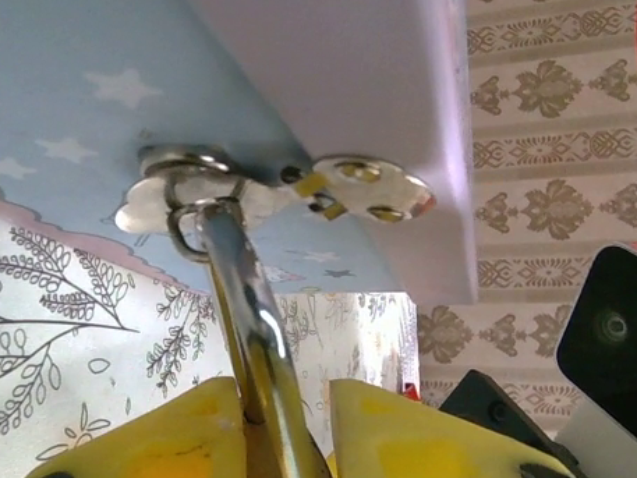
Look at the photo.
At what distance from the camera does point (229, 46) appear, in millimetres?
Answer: 49 mm
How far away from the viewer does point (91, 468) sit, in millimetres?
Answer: 65 mm
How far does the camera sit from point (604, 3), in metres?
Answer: 0.623 m
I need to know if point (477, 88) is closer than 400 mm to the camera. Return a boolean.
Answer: false
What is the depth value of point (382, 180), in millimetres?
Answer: 71 mm
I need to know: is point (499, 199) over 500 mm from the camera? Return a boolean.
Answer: true
